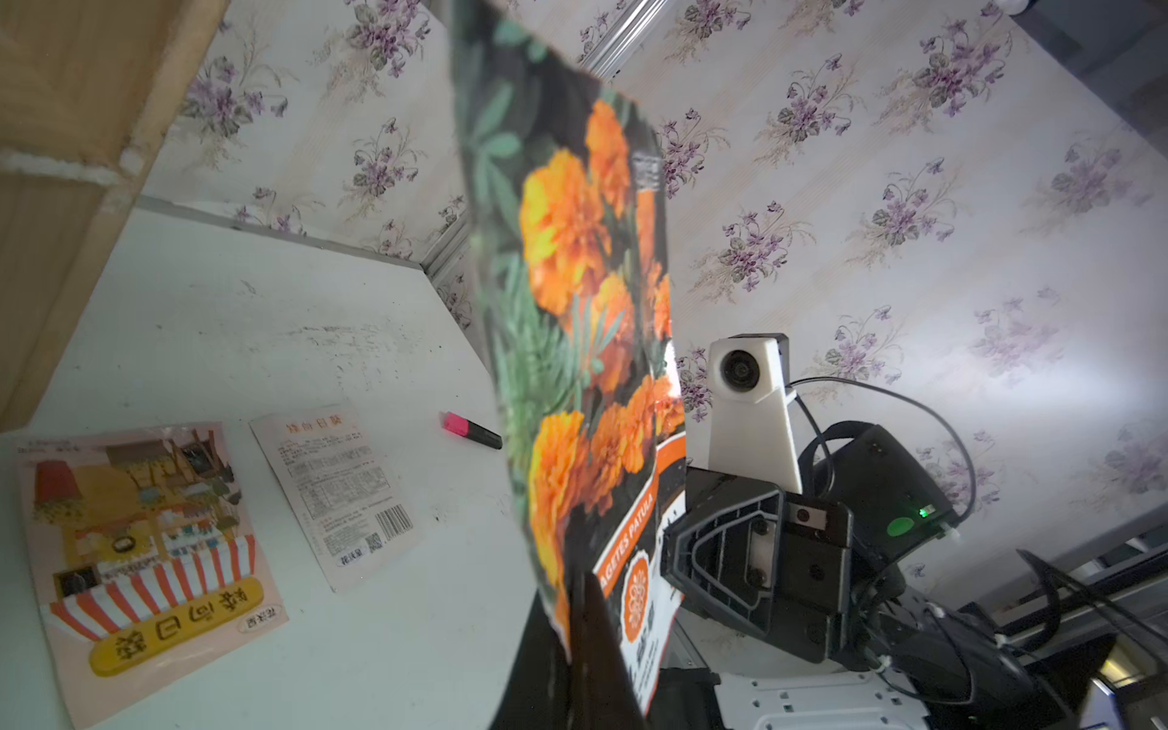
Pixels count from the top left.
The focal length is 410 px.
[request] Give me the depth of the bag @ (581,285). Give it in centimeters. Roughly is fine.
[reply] About 8 cm.
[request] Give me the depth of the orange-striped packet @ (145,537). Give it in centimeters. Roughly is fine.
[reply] About 29 cm.
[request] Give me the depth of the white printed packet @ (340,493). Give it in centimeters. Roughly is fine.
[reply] About 41 cm.
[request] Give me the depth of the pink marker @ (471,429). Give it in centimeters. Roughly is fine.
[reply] About 61 cm.
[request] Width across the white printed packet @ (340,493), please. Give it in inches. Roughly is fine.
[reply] About 4 in.
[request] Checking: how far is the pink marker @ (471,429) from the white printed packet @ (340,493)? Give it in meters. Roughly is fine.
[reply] About 0.22 m.
